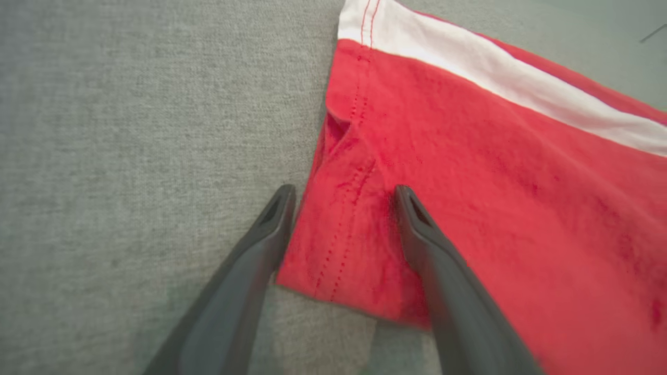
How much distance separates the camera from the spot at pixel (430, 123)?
4.6 inches from the camera.

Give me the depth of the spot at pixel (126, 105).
Its depth is about 3.5 inches.

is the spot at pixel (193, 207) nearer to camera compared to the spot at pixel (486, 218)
Yes.

